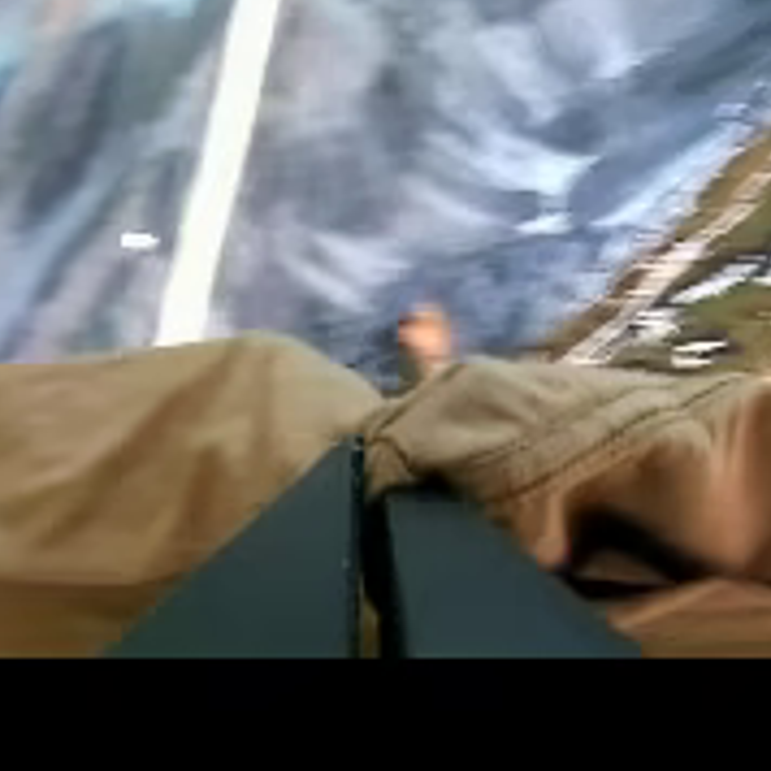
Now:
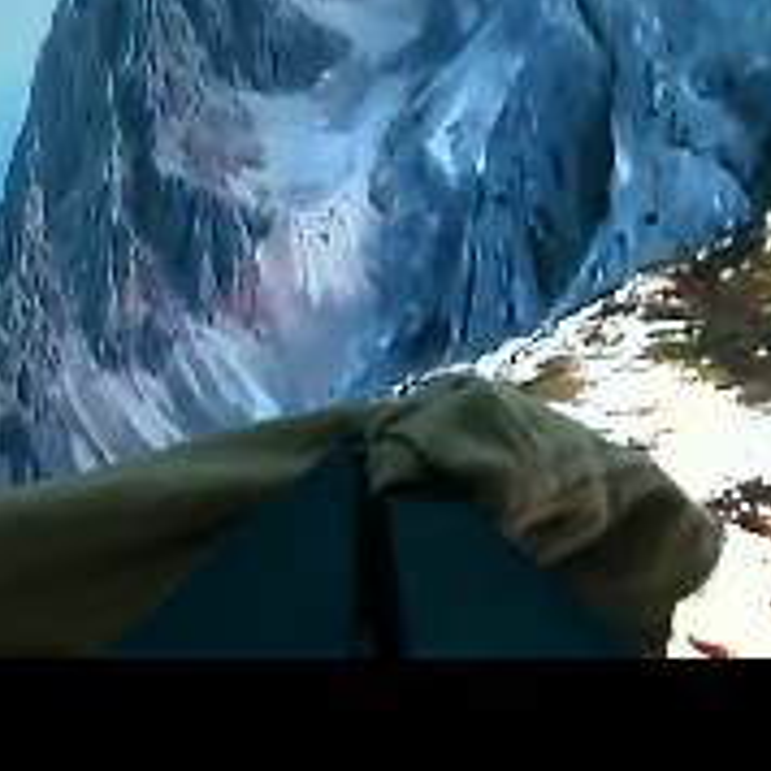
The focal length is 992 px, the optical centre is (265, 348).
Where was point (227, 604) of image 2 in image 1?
on the gripper
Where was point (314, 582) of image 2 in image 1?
on the gripper
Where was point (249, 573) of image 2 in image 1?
on the gripper
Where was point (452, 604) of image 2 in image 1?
on the gripper
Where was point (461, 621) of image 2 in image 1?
on the gripper
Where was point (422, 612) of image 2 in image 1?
on the gripper
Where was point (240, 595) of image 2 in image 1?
on the gripper
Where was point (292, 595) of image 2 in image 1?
on the gripper
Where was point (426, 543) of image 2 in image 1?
on the gripper
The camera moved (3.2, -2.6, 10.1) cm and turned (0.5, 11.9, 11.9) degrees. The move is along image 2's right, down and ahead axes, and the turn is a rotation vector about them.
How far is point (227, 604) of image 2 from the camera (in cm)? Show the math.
Same point in image 1: it moves with the camera, so can't triangulate
Depth: about 10.8 cm
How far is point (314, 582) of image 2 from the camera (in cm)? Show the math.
Same point in image 1: it moves with the camera, so can't triangulate
Depth: about 11.3 cm
